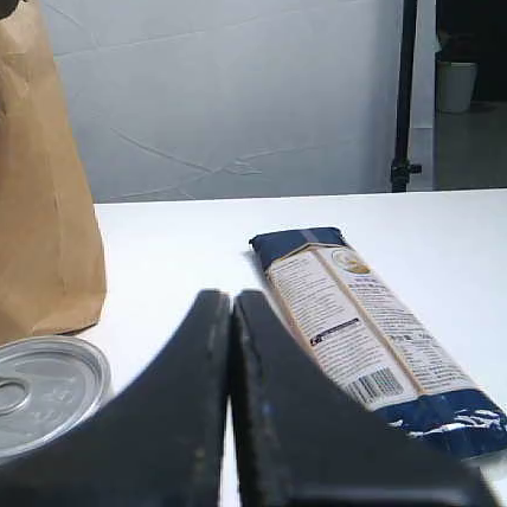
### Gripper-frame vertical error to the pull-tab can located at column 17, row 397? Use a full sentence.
The up/down offset of the pull-tab can located at column 17, row 397 from the tool axis, in the end effector's frame, is 99 mm down.

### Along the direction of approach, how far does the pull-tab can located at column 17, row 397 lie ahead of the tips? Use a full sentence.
For the fingertips to be even with the pull-tab can located at column 17, row 397, the arm must advance 113 mm.

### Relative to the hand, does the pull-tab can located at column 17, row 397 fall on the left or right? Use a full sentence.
To grasp the pull-tab can located at column 17, row 397, the jaws have to slide left.

